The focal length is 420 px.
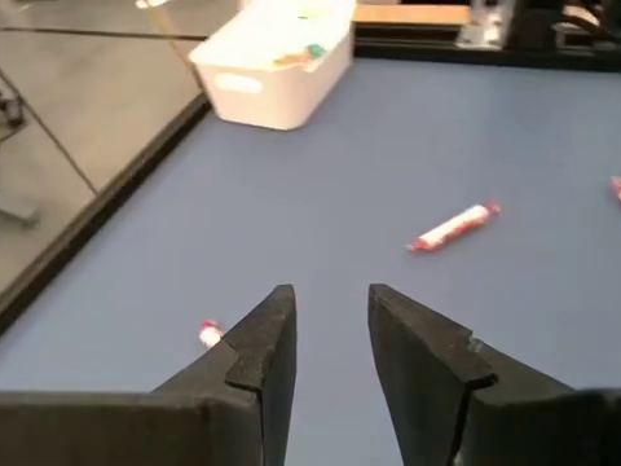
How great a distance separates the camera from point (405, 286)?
331mm

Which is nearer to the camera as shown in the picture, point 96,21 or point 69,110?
point 69,110

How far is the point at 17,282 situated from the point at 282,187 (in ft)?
0.861

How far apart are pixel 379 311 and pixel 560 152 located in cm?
40.2

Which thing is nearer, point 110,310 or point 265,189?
point 110,310

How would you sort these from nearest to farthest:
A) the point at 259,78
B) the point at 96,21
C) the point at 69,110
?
1. the point at 259,78
2. the point at 69,110
3. the point at 96,21

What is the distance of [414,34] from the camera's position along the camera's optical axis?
1.917 ft

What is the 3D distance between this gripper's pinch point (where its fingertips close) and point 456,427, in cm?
5.2

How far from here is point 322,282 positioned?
13.51 inches

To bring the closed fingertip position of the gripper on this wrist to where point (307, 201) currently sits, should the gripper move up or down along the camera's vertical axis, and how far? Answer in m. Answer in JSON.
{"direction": "up", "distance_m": 0.051}

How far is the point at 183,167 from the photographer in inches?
18.71

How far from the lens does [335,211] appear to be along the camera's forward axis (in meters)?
0.396

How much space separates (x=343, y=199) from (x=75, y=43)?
144.40 inches

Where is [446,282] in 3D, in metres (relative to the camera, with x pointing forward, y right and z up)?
(0.329, 0.105, -0.039)

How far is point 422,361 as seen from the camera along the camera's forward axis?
7.0cm

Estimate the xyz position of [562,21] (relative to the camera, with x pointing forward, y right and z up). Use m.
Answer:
(0.495, 0.290, 0.244)

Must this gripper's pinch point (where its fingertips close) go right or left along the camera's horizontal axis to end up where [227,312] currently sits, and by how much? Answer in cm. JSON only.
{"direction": "left", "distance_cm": 7.2}

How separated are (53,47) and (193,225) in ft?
12.158

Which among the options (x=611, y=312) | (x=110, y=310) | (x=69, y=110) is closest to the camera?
(x=611, y=312)

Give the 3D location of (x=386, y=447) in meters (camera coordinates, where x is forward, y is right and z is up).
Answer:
(0.255, 0.046, -0.130)

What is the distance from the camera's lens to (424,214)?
380 millimetres

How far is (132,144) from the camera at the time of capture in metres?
2.115

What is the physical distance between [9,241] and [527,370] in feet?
7.010

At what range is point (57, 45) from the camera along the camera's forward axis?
322.8 centimetres

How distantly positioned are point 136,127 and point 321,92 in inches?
78.65

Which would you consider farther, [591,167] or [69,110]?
[69,110]

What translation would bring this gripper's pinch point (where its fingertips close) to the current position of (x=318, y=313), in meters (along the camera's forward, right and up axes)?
(0.214, 0.001, -0.042)
